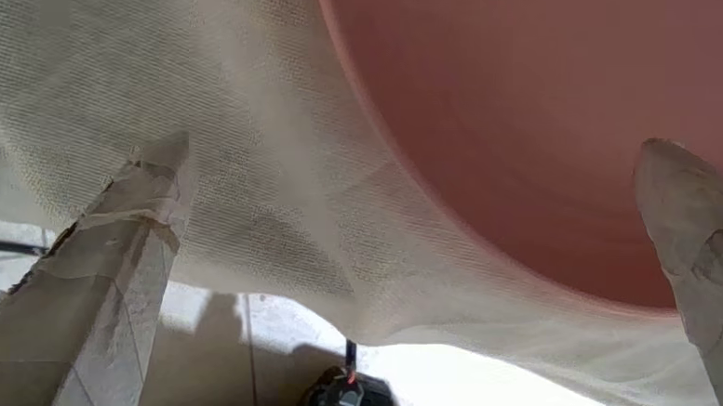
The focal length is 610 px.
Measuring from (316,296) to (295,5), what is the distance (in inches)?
2.94

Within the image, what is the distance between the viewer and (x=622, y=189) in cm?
15.7

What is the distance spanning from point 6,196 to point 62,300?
64mm

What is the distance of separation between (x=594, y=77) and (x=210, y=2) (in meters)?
0.093

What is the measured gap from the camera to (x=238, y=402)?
2.115ft

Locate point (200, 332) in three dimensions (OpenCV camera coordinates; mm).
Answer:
(-162, 131, 619)

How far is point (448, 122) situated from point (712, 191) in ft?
0.192

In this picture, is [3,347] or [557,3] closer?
[3,347]

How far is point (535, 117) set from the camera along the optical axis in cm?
14.9

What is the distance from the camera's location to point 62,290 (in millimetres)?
88

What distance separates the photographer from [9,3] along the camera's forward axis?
0.121 meters

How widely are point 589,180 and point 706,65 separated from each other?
0.043 meters

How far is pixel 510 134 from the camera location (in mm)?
148

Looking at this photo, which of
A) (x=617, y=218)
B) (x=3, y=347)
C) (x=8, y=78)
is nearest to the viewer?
(x=3, y=347)

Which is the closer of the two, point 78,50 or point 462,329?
point 78,50

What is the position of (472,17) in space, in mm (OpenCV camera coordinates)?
(26, -43, 140)

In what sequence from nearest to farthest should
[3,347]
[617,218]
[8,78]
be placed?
[3,347] < [8,78] < [617,218]

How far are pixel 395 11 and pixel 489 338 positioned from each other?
0.093 m

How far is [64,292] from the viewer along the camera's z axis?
0.088 m

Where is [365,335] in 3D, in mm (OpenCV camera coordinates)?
(1, 38, 174)

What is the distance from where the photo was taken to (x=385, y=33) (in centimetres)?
13.4

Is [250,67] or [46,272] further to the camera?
[250,67]

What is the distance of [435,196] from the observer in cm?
12.9
